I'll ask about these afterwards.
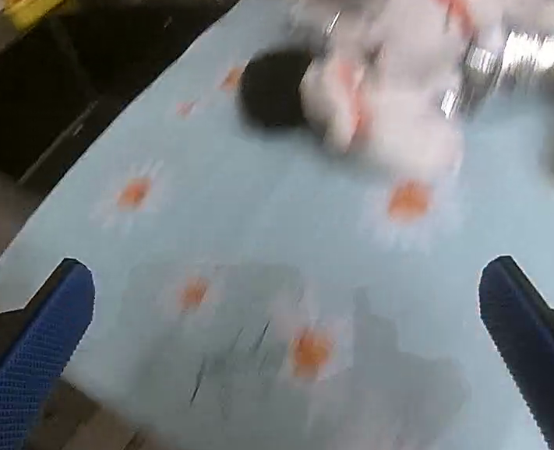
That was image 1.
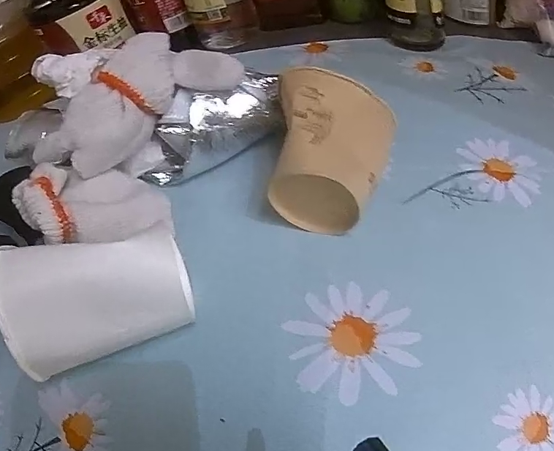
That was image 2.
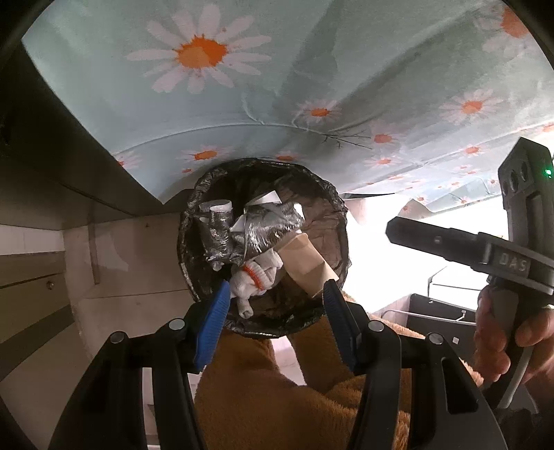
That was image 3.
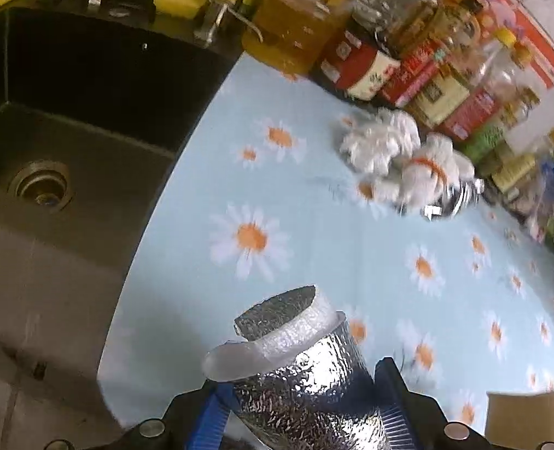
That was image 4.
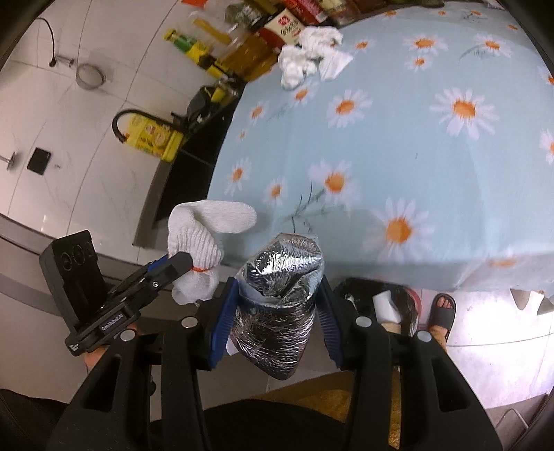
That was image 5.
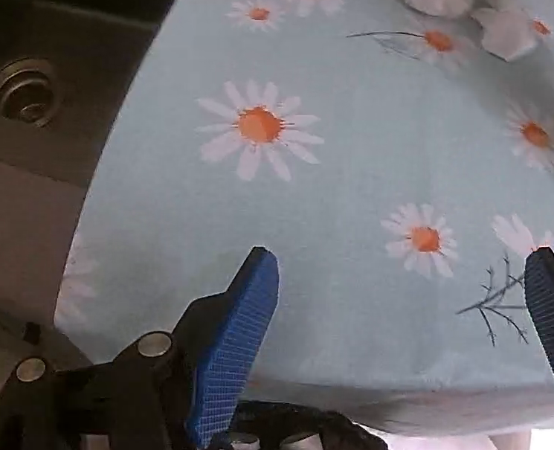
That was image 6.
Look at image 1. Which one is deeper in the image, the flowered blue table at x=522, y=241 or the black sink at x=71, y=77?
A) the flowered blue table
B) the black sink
B

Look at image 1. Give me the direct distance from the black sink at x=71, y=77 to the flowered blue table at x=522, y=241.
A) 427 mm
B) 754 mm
B

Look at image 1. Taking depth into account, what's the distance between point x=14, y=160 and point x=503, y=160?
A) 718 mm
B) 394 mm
A

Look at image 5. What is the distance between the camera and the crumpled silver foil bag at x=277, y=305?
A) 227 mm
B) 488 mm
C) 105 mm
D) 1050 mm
C

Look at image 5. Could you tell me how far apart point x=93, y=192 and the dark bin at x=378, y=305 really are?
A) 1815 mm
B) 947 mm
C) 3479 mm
B

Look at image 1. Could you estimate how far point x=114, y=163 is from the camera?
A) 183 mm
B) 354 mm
B

